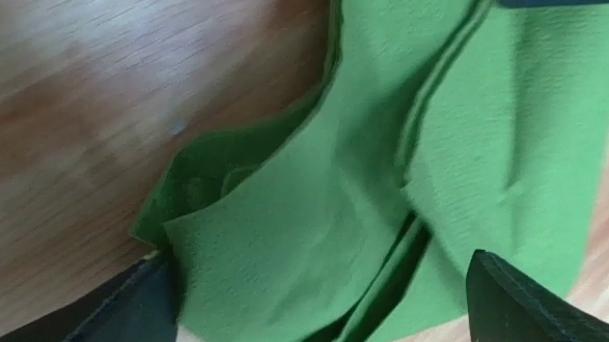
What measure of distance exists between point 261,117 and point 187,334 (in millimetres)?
55

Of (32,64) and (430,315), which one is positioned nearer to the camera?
(32,64)

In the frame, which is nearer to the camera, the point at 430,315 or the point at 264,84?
the point at 264,84

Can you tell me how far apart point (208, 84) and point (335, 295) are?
0.203 ft

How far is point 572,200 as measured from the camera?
0.705 ft

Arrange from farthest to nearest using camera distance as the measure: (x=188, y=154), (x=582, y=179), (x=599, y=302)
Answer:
(x=599, y=302) > (x=582, y=179) > (x=188, y=154)

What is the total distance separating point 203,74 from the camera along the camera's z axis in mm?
145

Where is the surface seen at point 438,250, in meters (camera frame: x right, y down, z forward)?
(0.037, 0.022, 0.185)

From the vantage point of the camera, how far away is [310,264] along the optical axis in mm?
160

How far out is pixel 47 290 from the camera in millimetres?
140

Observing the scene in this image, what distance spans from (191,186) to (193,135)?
1.1 centimetres

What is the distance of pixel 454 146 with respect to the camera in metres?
0.18

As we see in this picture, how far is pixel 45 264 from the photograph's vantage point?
13.8 cm

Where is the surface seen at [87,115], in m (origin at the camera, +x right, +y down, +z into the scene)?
(-0.043, -0.011, 0.134)

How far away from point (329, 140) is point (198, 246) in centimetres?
3.9

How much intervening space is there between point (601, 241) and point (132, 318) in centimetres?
20.3

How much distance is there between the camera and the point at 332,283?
0.17m

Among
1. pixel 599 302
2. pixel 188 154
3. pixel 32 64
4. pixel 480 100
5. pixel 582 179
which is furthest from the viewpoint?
pixel 599 302

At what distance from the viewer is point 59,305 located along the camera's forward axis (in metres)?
0.14

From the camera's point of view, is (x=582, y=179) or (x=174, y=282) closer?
(x=174, y=282)

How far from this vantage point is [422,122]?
6.71 inches

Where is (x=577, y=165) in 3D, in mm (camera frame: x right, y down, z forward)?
(86, -2, 209)
